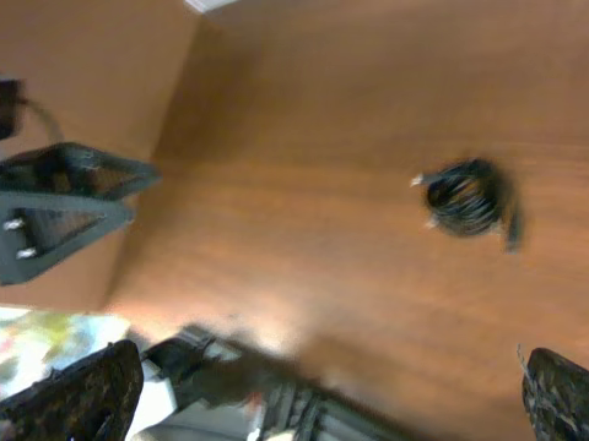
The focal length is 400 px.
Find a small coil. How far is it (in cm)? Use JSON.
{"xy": [471, 201], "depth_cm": 47.9}
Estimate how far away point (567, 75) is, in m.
0.456
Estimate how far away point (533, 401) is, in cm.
9.1
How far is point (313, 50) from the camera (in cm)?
74.2
